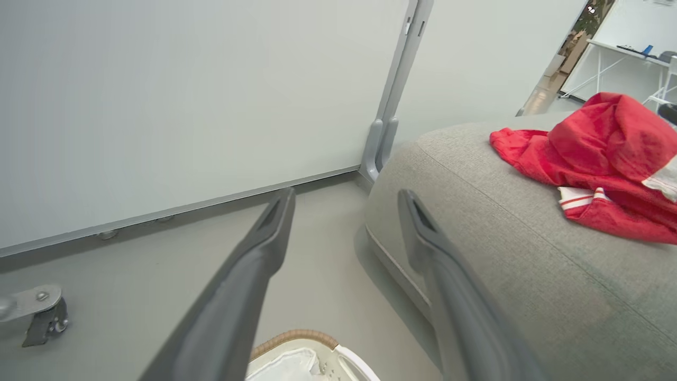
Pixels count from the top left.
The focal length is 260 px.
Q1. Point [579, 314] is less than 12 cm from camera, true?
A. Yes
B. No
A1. B

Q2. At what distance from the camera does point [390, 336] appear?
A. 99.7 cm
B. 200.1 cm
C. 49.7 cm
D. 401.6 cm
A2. C

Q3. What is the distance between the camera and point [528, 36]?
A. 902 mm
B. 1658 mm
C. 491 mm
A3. A

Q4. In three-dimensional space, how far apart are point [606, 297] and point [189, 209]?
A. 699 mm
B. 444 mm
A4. A

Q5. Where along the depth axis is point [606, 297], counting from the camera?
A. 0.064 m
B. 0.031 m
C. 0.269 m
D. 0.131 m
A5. C

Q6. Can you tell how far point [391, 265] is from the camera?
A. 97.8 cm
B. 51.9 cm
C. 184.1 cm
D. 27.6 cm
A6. B

